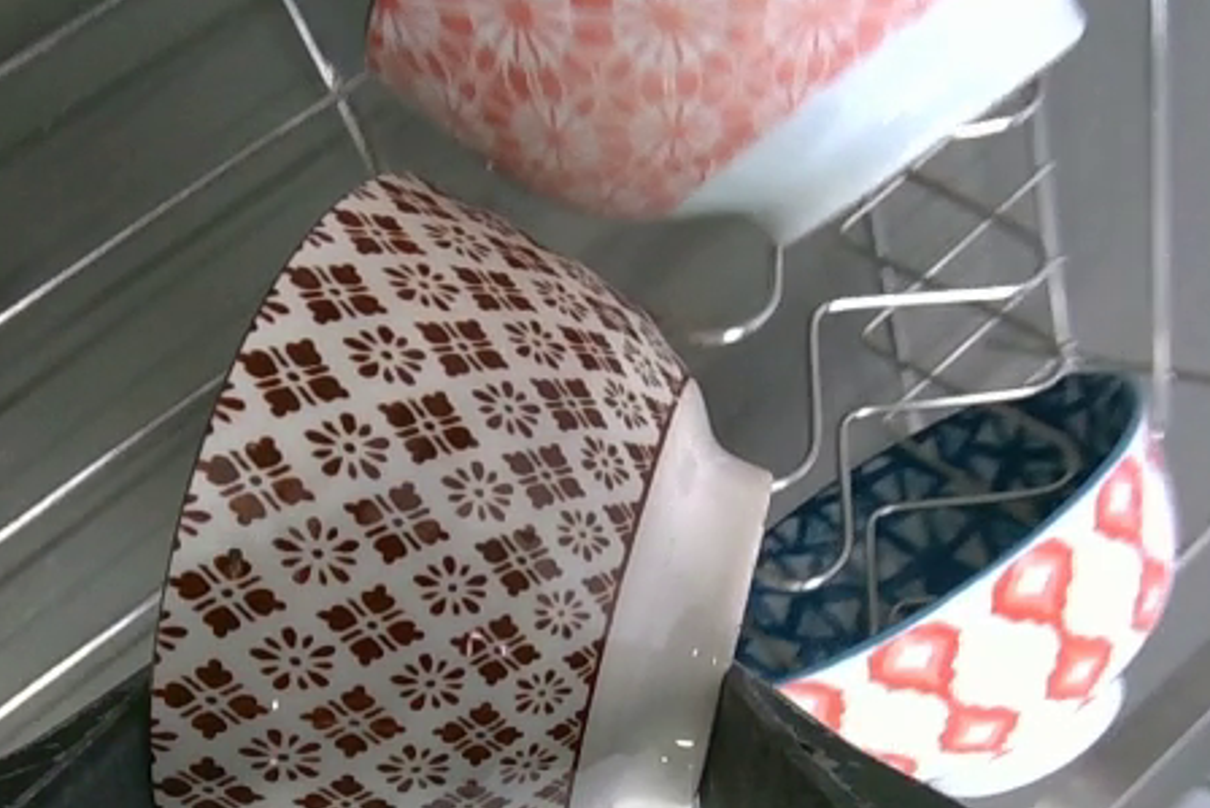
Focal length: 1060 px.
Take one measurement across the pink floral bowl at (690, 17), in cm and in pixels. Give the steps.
Actual size ~ 8.9 cm
Opposite edges: (371, 62), (1049, 62)
Size in pixels = 1049 - 371 = 678 px
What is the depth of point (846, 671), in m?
0.19
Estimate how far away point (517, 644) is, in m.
0.12
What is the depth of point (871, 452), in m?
0.32
